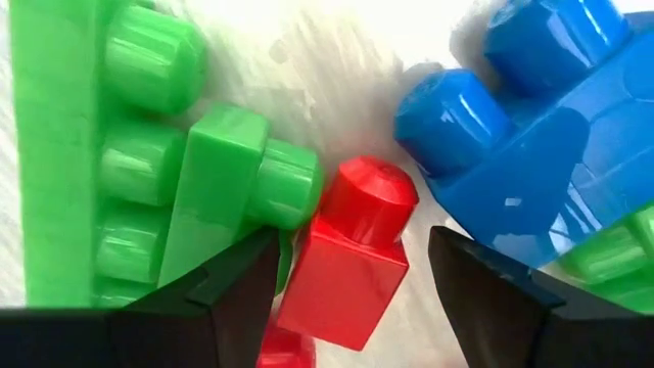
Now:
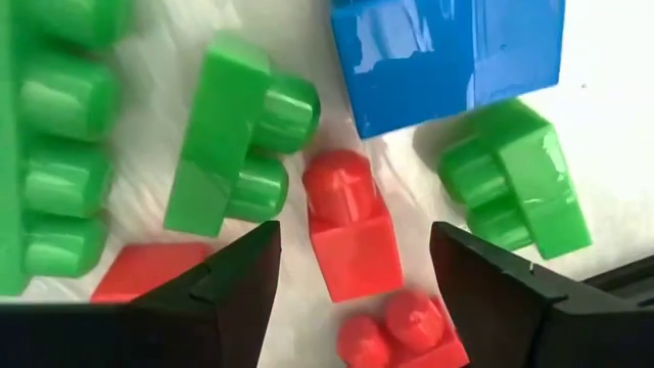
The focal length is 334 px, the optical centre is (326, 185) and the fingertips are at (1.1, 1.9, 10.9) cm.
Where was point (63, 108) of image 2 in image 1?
[137, 174]
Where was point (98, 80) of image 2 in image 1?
[170, 144]
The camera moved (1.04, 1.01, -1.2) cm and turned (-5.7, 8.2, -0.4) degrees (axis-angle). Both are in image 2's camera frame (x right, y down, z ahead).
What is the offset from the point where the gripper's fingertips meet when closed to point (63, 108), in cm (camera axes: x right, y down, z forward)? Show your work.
In image 1: (137, 174)
Lens distortion: small
With the camera's turn undone = (137, 174) rotated by (5.7, -8.2, 0.4) degrees = (66, 136)
Parallax in y = 136 − 108 = 28 px
Pixels from centre = 136 − 185 = -49 px
Depth = (focal length × move down − pixels from centre × move ahead) / parallax = (334 × 1.01 − (-49) × (-1.2)) / 28 = (337.34 − 58.8) / 28 = 278.54 / 28 = 9.9 cm
Right of the camera = (x − centre x) × depth / focal length = (63 − 326) × 9.9 / 334 = -7.8 cm
Down from the camera = (y − centre y) × depth / focal length = (108 − 185) × 9.9 / 334 = -2.3 cm
Offset = (right, down, depth) − fingertips = (-7.8, -2.3, 9.9) − (1.1, 1.9, 10.9) = (-8.9, -4.2, -1.0) cm
Would closing now pinch that exact spot? no
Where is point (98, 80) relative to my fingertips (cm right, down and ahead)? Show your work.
In image 1: (170, 144)
Lens distortion: small
With the camera's turn undone = (170, 144) rotated by (5.7, -8.2, 0.4) degrees = (104, 103)
Parallax in y = 103 − 80 = 23 px
Pixels from centre = 103 − 185 = -82 px
Depth = (focal length × move down − pixels from centre × move ahead) / parallax = (334 × 1.01 − (-82) × (-1.2)) / 23 = (337.34 − 98.4) / 23 = 238.94 / 23 = 10.4 cm
Right of the camera = (x − centre x) × depth / focal length = (98 − 326) × 10.4 / 334 = -7.1 cm
Down from the camera = (y − centre y) × depth / focal length = (80 − 185) × 10.4 / 334 = -3.3 cm
Offset = (right, down, depth) − fingertips = (-7.1, -3.3, 10.4) − (1.1, 1.9, 10.9) = (-8.2, -5.2, -0.5) cm
Would closing now pinch that exact spot? no
